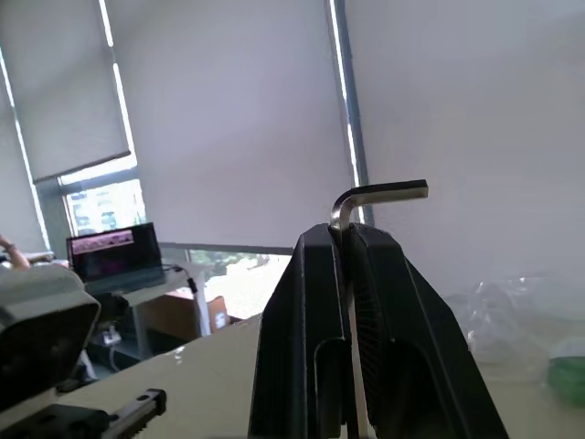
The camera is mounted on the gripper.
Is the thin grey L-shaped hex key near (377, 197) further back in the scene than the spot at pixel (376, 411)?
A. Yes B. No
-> A
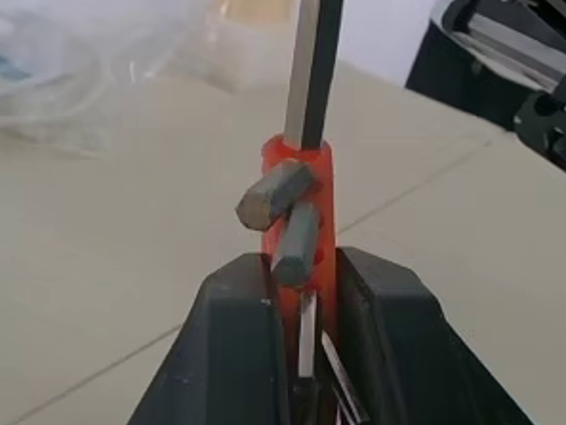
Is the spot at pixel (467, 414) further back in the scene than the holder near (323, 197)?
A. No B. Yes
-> A
